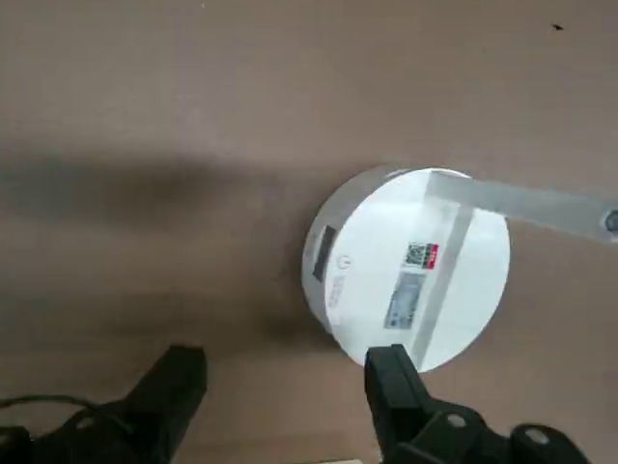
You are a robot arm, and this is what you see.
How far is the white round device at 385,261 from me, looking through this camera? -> About 19.1 centimetres.
